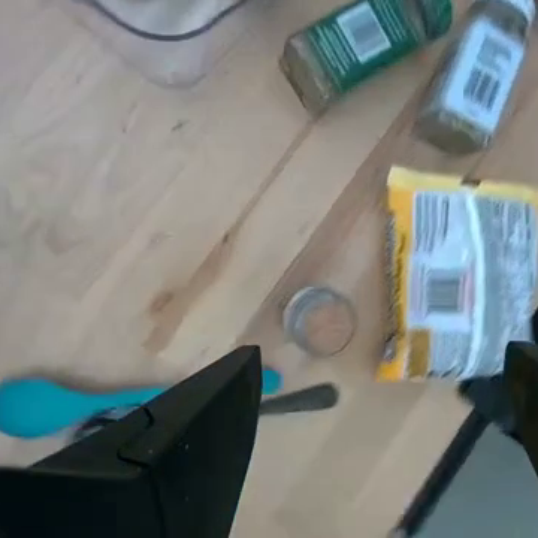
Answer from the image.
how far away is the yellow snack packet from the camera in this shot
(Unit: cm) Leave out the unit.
32.7
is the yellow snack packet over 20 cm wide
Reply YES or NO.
NO
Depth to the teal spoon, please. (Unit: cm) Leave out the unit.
28.3
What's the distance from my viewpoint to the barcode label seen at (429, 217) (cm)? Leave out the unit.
32.6
